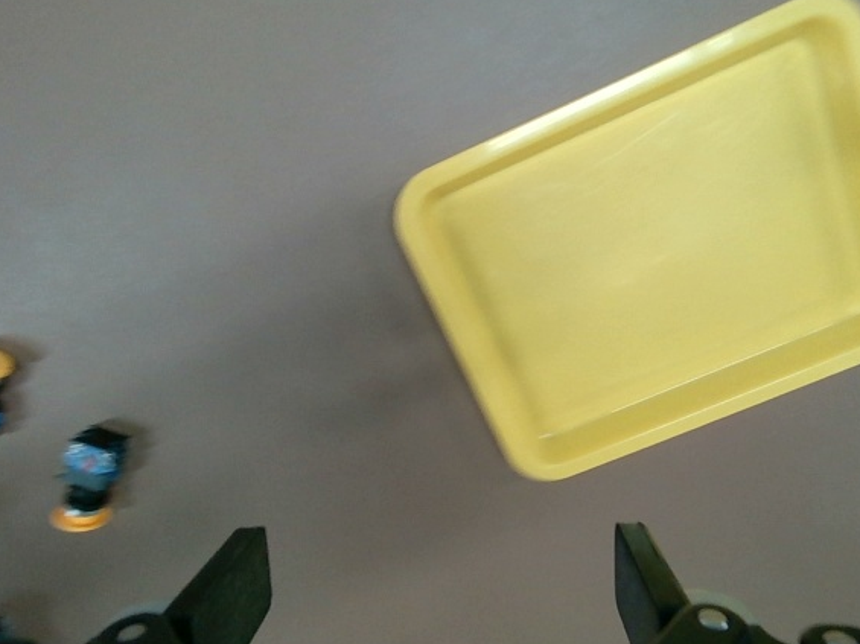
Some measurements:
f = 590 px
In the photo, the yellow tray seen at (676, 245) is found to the right of the gripper.
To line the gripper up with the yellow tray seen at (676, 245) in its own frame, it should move 160 mm to the right and 84 mm up.
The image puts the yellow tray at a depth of 442 mm.
